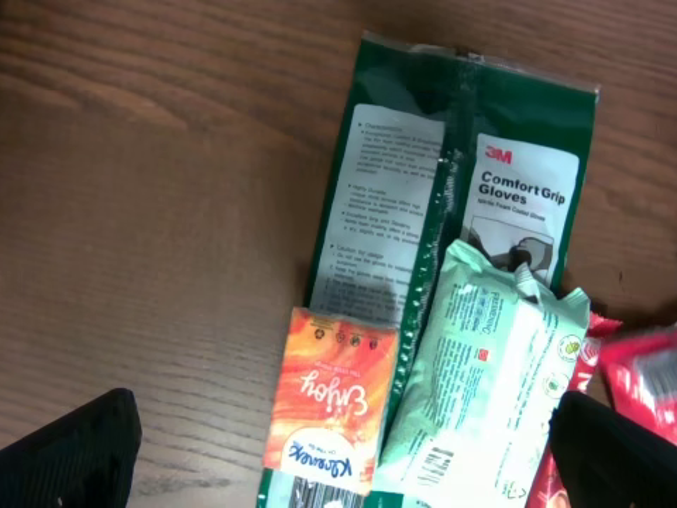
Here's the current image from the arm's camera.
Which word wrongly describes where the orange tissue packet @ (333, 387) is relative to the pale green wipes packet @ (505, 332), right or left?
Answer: Right.
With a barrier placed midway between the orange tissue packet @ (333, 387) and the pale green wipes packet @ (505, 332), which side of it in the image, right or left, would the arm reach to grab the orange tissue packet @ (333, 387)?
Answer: Left.
